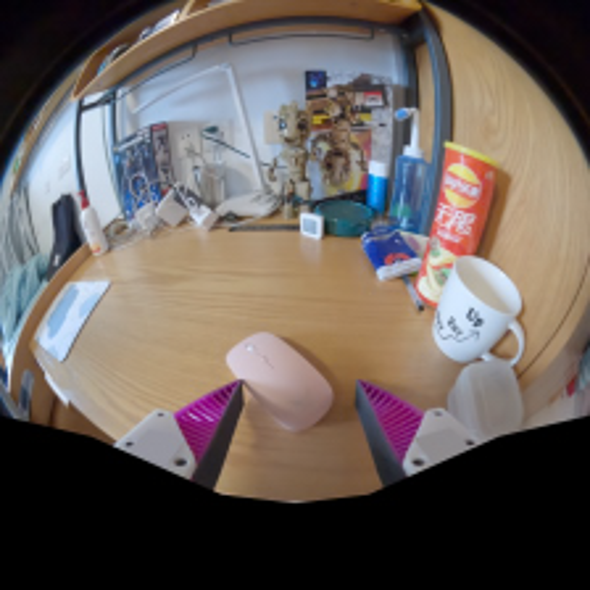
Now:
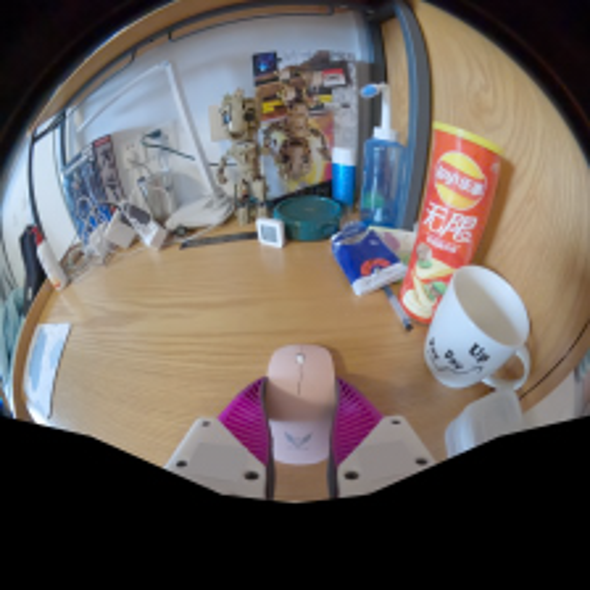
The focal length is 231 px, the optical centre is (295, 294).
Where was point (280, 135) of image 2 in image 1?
[325, 145]
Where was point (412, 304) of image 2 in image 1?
[424, 288]
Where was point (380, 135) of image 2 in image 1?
[409, 153]
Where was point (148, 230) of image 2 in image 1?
[201, 211]
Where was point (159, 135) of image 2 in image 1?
[215, 131]
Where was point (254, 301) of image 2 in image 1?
[293, 275]
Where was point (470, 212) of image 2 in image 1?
[469, 209]
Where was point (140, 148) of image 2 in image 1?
[197, 140]
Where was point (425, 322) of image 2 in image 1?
[434, 305]
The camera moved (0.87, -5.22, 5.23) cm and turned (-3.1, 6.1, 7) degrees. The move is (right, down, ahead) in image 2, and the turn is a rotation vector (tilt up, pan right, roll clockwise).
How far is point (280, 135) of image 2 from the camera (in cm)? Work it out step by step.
Same point in image 1: (325, 145)
Lens distortion: too large to triangulate
Depth by eye ≈ 36.3 cm
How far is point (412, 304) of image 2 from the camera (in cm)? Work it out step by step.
Same point in image 1: (424, 288)
Lens distortion: too large to triangulate
Depth by eye ≈ 23.5 cm
